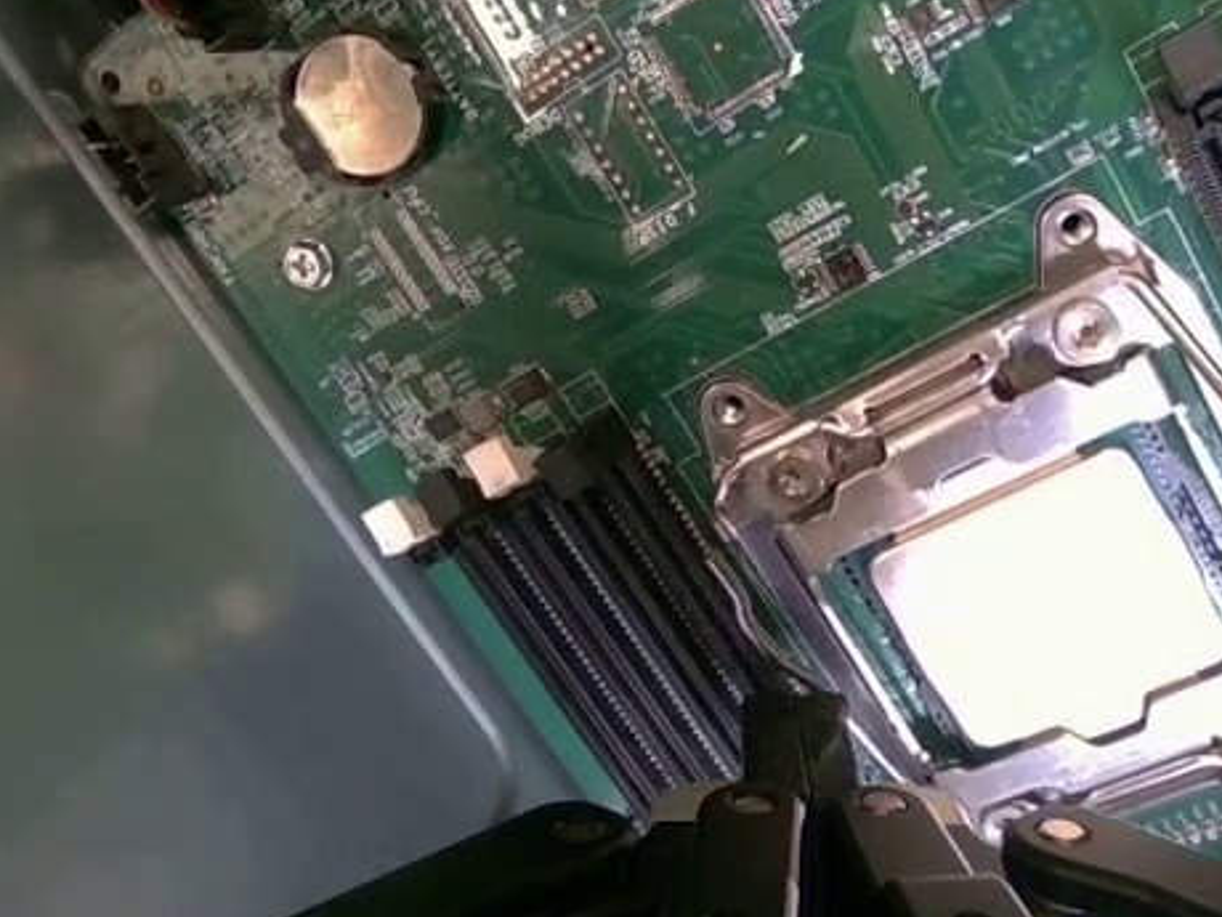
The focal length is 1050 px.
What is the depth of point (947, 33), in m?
0.138
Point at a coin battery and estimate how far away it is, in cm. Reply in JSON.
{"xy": [362, 110], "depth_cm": 15.0}
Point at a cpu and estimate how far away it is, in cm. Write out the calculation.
Location: (1061, 594)
Edges: (931, 679), (1181, 539)
Apparent size = √((1181 - 931)² + (679 - 539)²) = 287 px
Actual size ≈ 4.2 cm
Depth = focal length · actual size / apparent size = 1050 · 4.2 / 287 = 15.4 cm
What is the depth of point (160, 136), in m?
0.160
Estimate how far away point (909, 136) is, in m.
0.143
